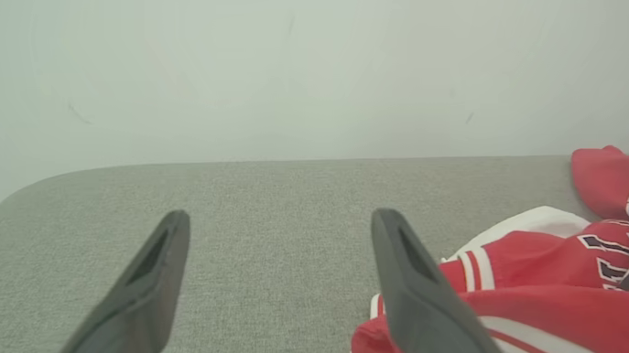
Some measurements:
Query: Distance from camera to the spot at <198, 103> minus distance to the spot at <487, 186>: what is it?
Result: by 8.8 in
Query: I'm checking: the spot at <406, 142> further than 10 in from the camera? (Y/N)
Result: Y
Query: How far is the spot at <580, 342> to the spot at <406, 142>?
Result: Roughly 21.1 in.
